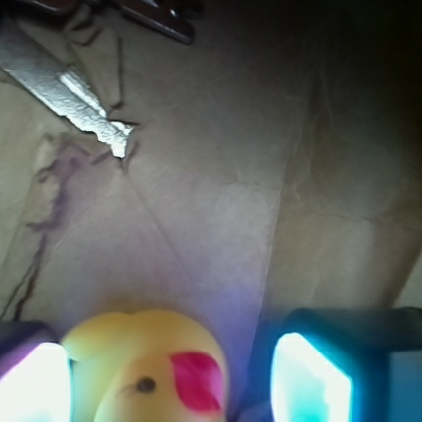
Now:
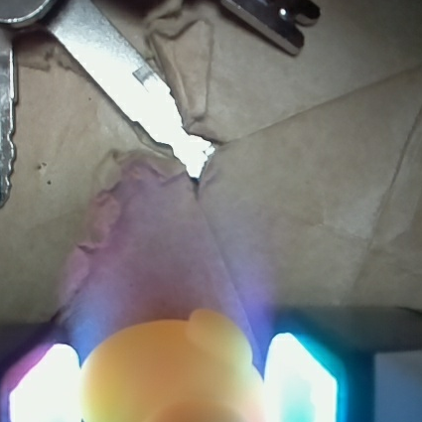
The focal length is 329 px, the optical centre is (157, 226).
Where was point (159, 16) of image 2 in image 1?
[72, 28]
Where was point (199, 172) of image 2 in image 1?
[123, 151]
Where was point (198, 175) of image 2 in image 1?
[122, 154]
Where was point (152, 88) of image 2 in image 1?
[74, 87]
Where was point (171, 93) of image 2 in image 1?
[90, 89]
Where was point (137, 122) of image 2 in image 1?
[64, 116]
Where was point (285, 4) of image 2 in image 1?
[173, 5]
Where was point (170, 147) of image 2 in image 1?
[95, 133]
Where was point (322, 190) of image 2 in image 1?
[231, 152]
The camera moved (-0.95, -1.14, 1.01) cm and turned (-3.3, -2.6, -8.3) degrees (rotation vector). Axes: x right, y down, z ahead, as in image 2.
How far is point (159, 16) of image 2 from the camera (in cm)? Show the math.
Same point in image 1: (72, 28)
Lens distortion: too large to triangulate
Depth by eye ≈ 6.1 cm
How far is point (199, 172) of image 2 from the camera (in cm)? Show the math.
Same point in image 1: (123, 151)
Lens distortion: small
Corrected for the turn = (123, 151) rotated by (3.3, 2.6, 8.3) degrees = (150, 128)
Disparity in x = 150 - 199 = -49 px
Pixels from centre = 150 - 157 = -7 px
Depth = (focal length * move right - pixels from centre * move ahead) / disparity = (329 * (-0.95) - (-7) * 1.01) / (-49) = (-312.55 - (-7.07)) / (-49) = -305.48 / (-49) = 6.2 cm
